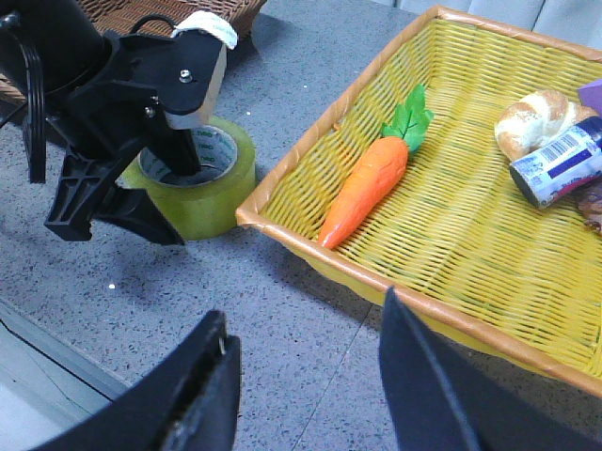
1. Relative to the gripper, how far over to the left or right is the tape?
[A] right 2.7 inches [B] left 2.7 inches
B
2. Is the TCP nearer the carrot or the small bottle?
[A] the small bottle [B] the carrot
B
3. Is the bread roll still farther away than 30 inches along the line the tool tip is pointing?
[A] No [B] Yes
A
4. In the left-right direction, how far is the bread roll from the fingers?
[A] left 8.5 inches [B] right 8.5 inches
B
